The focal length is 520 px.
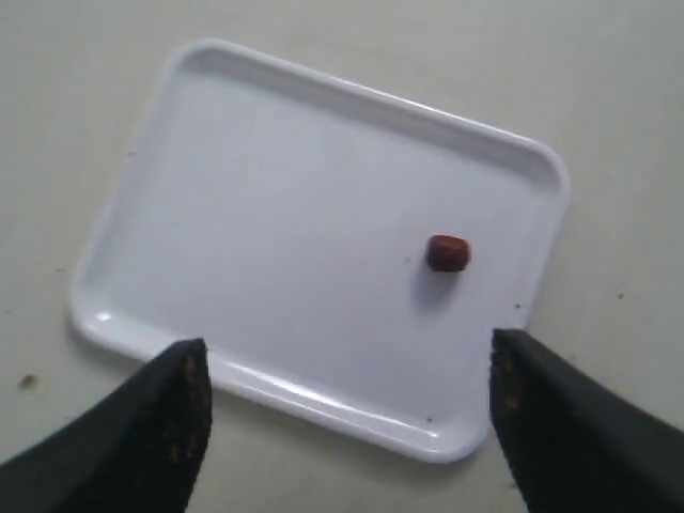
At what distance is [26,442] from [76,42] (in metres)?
0.250

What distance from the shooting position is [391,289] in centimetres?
31.6

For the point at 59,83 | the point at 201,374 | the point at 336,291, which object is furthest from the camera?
the point at 59,83

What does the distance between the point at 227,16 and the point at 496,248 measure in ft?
0.736

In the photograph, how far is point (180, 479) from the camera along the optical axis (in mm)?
101

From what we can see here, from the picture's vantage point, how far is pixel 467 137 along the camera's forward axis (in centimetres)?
32.0

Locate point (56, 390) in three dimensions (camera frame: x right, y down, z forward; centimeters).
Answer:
(-17.0, 9.5, 31.8)

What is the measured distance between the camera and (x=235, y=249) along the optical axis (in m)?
0.321

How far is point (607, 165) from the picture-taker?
1.050ft

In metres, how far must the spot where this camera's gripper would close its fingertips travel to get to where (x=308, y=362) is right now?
0.201

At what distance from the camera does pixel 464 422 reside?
1.012 feet

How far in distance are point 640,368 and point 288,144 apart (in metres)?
0.247

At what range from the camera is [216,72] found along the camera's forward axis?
1.091 feet

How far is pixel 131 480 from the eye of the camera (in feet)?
0.266

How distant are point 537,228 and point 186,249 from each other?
0.695 feet

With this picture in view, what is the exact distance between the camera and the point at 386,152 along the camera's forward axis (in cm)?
32.5

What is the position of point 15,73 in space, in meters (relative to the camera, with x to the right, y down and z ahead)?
(-0.209, -0.103, 0.343)

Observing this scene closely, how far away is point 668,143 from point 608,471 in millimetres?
308

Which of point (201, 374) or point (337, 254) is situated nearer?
point (201, 374)

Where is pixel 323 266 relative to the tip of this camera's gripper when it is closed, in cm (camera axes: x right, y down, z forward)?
(-1.2, -1.1, 19.9)

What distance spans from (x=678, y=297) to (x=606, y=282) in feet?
0.135

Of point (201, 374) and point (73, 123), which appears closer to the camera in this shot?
point (201, 374)

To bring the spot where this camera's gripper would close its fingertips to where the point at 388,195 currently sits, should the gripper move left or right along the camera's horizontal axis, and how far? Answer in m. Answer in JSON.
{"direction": "right", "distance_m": 0.028}

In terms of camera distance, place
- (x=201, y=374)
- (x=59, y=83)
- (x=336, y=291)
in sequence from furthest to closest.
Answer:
(x=59, y=83), (x=336, y=291), (x=201, y=374)

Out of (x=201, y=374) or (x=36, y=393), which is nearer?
(x=201, y=374)

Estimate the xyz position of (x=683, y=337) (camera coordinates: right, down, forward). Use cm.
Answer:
(19.9, 6.1, 30.9)

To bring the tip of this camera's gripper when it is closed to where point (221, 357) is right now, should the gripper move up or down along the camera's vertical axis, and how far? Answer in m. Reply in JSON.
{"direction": "down", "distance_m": 0.043}
